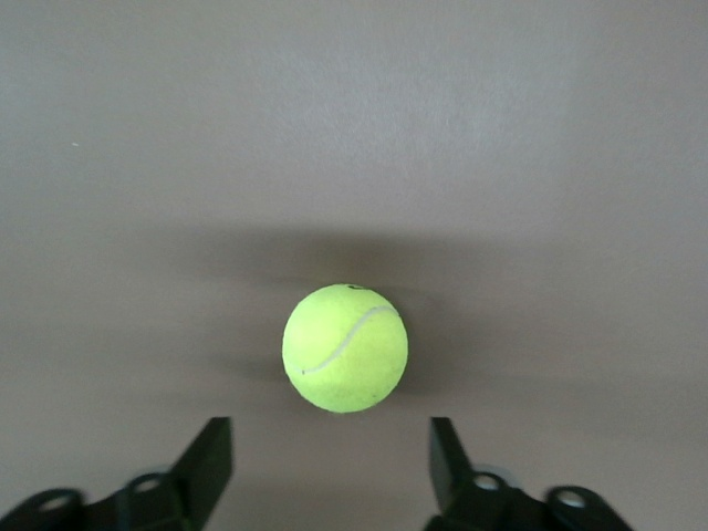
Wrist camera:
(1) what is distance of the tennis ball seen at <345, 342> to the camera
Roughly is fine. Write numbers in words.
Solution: Two hundred ten millimetres
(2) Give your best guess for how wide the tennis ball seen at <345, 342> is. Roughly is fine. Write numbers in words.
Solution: Sixty-five millimetres
